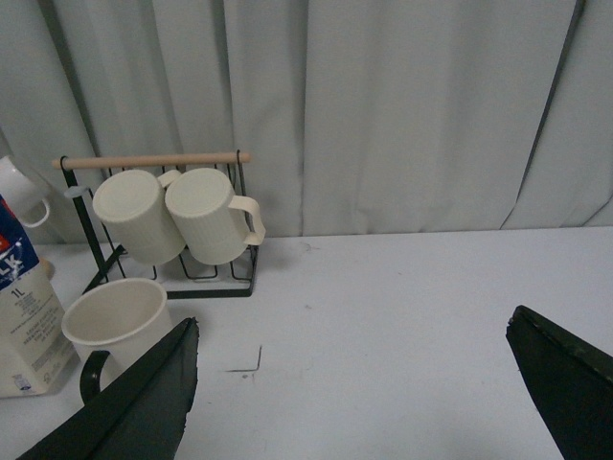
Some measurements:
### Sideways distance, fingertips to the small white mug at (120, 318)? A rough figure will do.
0.21 m to the left

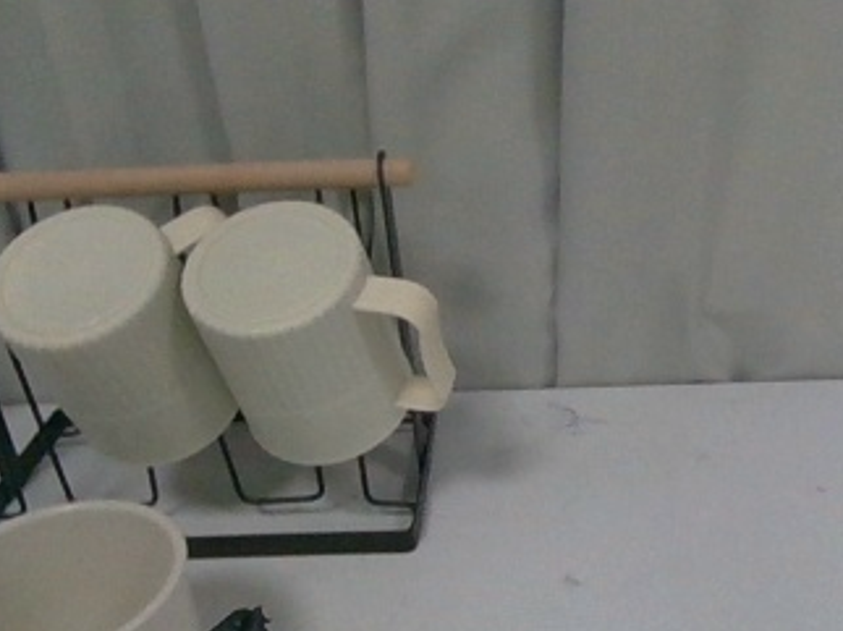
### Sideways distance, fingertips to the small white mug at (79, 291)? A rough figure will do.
0.20 m to the left

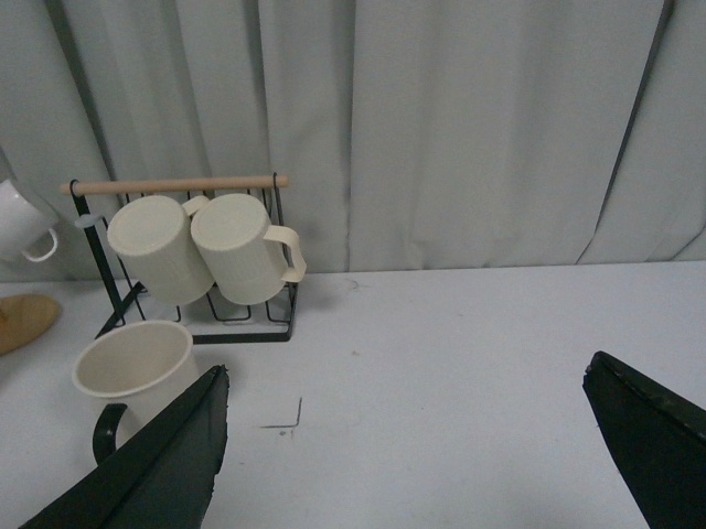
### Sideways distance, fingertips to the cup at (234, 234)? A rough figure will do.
0.12 m to the left

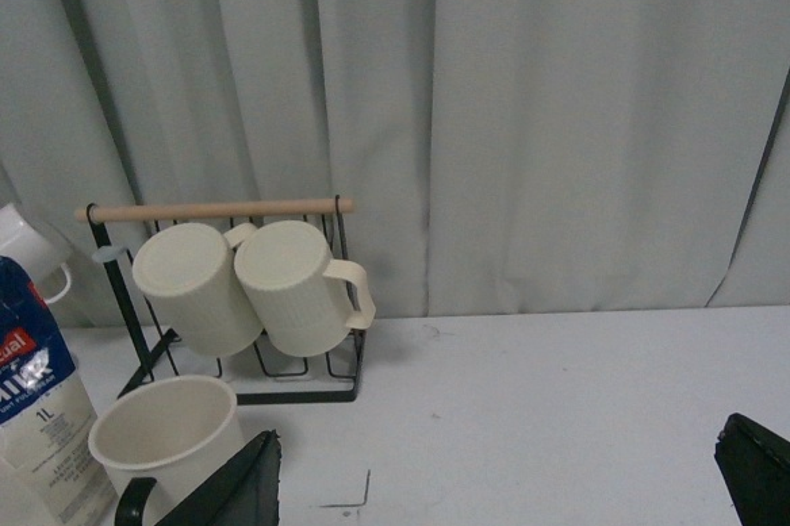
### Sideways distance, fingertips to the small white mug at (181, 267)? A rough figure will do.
0.20 m to the left

